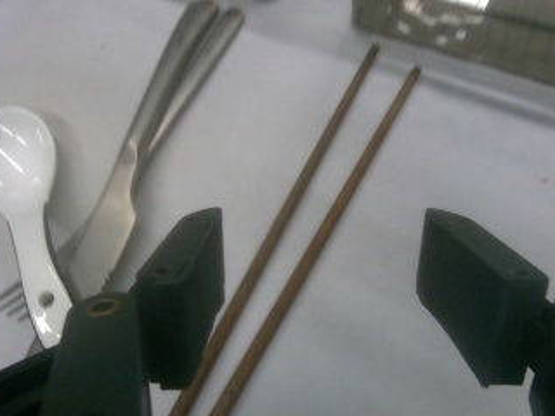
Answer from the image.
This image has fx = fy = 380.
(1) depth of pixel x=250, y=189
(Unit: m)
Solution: around 0.18m
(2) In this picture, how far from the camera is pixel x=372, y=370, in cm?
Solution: around 15cm
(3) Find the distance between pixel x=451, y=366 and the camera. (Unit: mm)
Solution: around 146mm
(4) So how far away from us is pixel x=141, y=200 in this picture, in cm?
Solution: around 19cm
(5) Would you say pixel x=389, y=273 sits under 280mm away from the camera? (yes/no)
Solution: yes
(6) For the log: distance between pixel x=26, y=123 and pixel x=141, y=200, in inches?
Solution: around 3in
